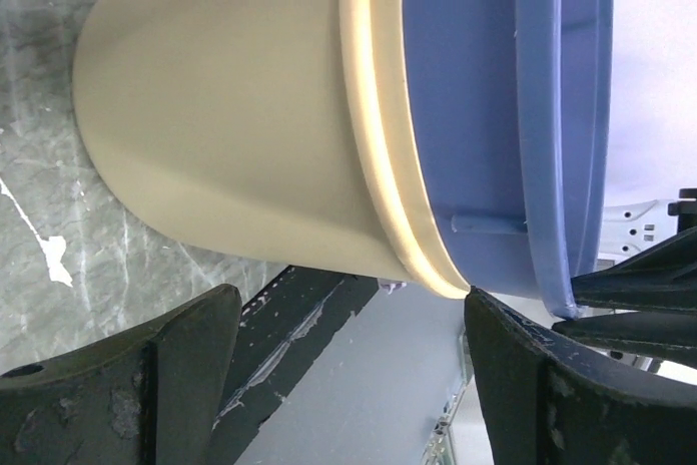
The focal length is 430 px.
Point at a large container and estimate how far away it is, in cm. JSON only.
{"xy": [455, 189], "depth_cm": 14.5}
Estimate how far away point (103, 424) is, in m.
0.073
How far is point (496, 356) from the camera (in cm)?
11.1
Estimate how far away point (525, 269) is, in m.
0.154
